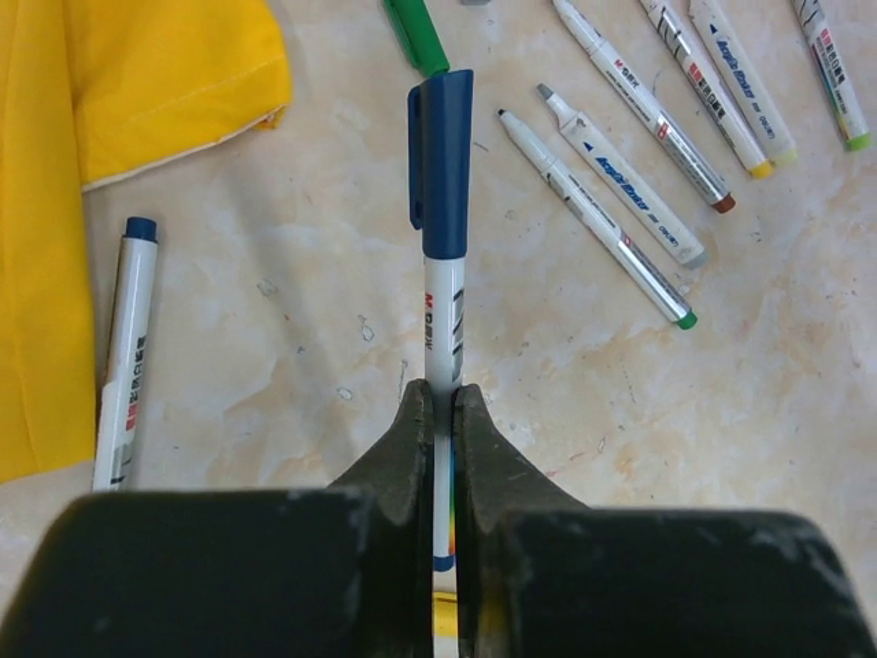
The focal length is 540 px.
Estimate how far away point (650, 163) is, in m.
0.25
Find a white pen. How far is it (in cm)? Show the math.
Position in the image: (552, 170)
Opposite edges: (499, 110), (691, 326)
Span in pixels = sqrt((691 - 499)^2 + (326 - 110)^2) = 289 px
Real span ≈ 13.0 cm
Depth = focal length * real span / span in pixels = 540 * 13.0 / 289 = 24.3 cm
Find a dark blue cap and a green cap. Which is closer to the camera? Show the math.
Dark blue cap: pixel (440, 103), depth ≈ 11.5 cm
Green cap: pixel (430, 61), depth ≈ 21.0 cm
Comparison: 11.5 < 21.0
Closer to the camera: dark blue cap
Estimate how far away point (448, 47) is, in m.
0.22
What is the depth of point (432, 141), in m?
0.12
